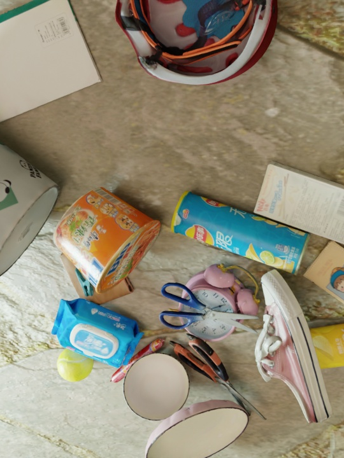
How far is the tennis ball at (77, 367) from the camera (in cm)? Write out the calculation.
Edges: (57, 359), (90, 373)
Physical span across the view ≈ 6.7 cm
Span in the image = √((90 − 57)² + (373 − 359)²) = 36 px
Focal length ≈ 580 px
Distance from the camera = focal length × physical span / span in the image = 580 × 6.7 / 36 = 107.9 cm
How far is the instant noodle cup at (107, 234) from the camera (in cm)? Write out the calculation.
Edges: (155, 219), (95, 292)
Physical span across the view ≈ 15.2 cm
Span in the image = √((155 − 95)² + (292 − 219)²) = 94 px
Distance from the camera = focal length × physical span / span in the image = 580 × 15.2 / 94 = 93.8 cm
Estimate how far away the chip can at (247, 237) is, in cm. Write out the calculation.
Edges: (174, 209), (303, 253)
Physical span across the view ≈ 21.5 cm
Span in the image = √((303 − 174)² + (253 − 209)²) = 136 px
Distance from the camera = focal length × physical span / span in the image = 580 × 21.5 / 136 = 91.7 cm
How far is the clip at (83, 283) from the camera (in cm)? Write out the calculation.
Edges: (76, 267), (88, 296)
Physical span across the view ≈ 5.5 cm
Span in the image = √((88 − 76)² + (296 − 267)²) = 31 px
Distance from the camera = focal length × physical span / span in the image = 580 × 5.5 / 31 = 102.9 cm
